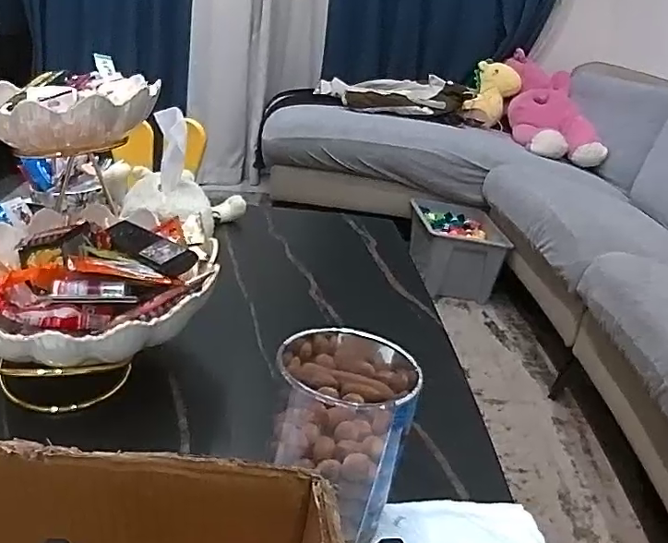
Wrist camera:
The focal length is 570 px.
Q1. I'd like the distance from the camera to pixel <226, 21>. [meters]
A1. ~2.325 meters.

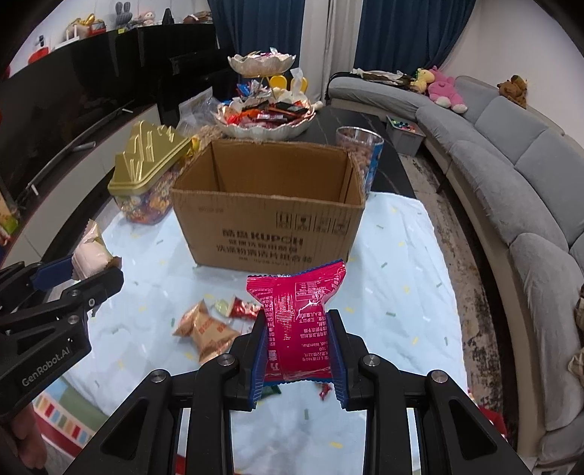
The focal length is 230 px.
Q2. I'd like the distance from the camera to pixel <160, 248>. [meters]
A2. ~0.382 meters.

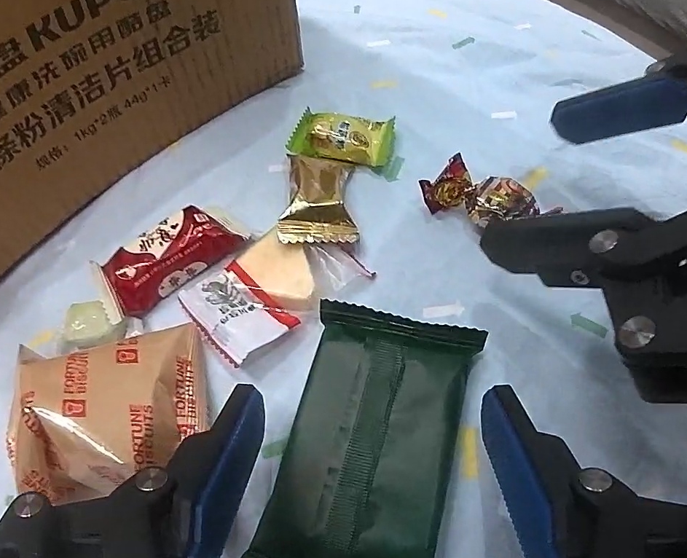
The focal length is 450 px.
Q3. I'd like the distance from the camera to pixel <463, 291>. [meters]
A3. ~0.153 meters.

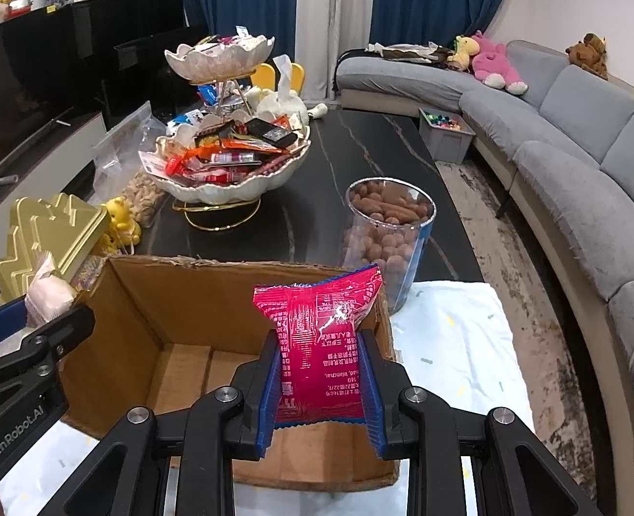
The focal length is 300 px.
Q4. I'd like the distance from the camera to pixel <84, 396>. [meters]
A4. ~0.168 meters.

